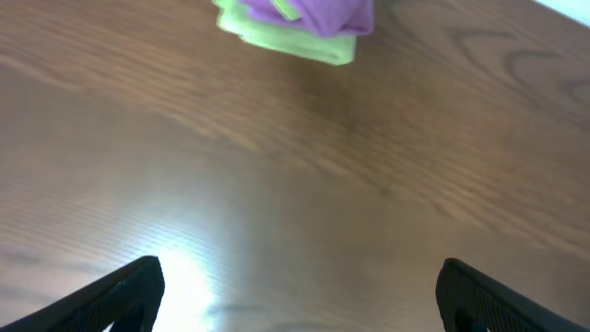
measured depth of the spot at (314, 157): 39 centimeters
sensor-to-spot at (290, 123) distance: 38 centimeters
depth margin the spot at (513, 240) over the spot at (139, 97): 8 centimeters
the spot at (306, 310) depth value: 38 centimeters
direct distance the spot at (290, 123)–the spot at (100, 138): 23 centimeters
